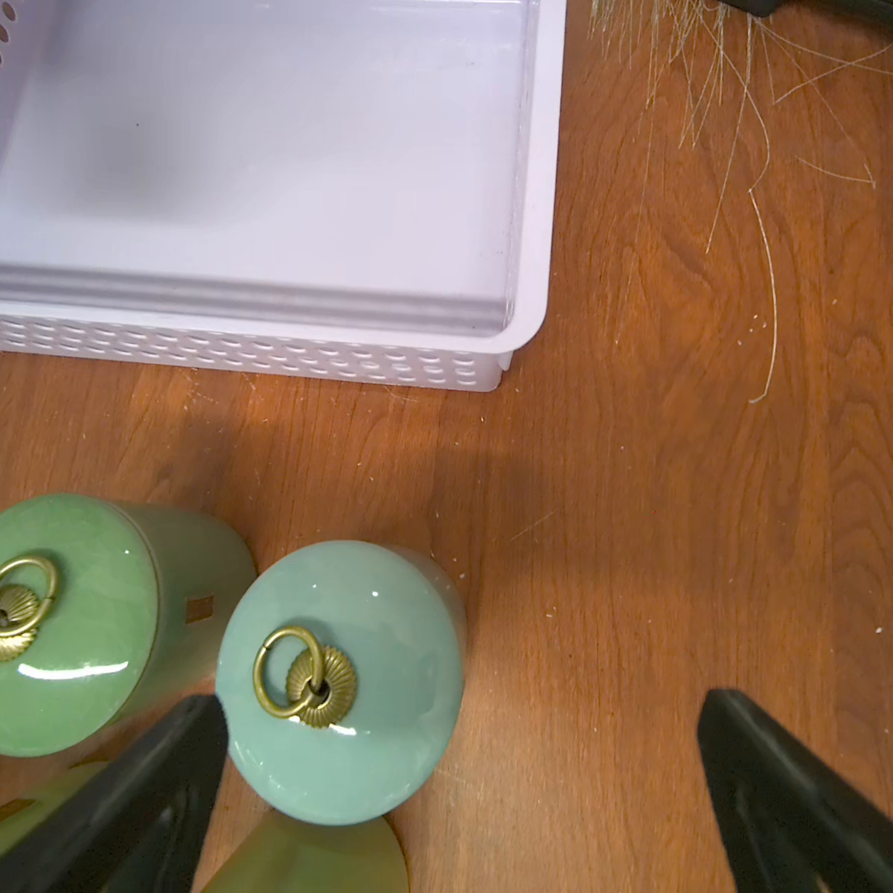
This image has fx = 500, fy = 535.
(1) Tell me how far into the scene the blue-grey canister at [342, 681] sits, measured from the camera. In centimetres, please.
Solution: Close to 14.8 cm.
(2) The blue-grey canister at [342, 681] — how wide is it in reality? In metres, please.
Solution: 0.078 m or so.
